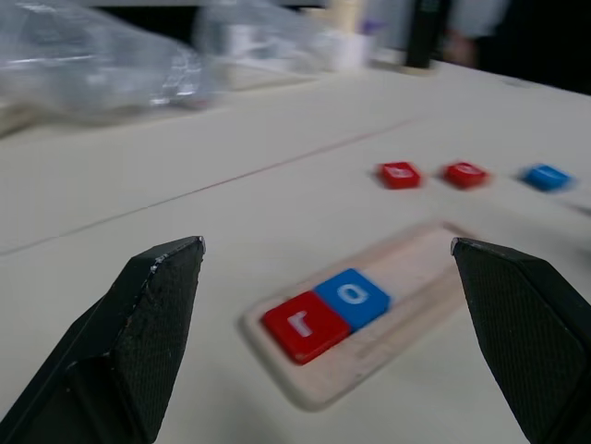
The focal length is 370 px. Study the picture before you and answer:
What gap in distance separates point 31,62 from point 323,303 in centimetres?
36.8

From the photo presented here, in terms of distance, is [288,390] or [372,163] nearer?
[288,390]

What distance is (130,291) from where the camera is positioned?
0.066m

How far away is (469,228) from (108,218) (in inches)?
10.79

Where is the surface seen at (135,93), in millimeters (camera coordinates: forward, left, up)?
(407, 187, 143)

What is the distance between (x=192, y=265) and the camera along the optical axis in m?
0.096

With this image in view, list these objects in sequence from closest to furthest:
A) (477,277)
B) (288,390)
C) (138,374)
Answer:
(138,374)
(477,277)
(288,390)

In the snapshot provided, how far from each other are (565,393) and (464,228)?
0.798 ft

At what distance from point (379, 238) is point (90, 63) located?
34.7cm

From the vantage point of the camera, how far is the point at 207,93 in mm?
463

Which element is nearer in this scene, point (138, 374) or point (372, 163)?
point (138, 374)

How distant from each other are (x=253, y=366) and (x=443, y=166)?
0.980 ft

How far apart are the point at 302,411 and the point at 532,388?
110mm

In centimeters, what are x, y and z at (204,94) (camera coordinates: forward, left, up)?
(46.1, 12.2, 16.0)

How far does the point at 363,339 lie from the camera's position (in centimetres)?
18.6

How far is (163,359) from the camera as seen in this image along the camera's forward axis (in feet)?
0.240

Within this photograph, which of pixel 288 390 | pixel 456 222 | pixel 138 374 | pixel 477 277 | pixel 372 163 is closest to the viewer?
pixel 138 374

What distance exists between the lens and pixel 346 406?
159 mm

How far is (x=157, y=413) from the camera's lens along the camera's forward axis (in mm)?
70

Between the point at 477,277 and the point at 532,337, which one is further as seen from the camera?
the point at 477,277

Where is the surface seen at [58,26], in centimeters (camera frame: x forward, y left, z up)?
(35.4, 24.1, 19.2)

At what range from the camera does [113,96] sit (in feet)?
1.276

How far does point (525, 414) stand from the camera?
2.79 inches
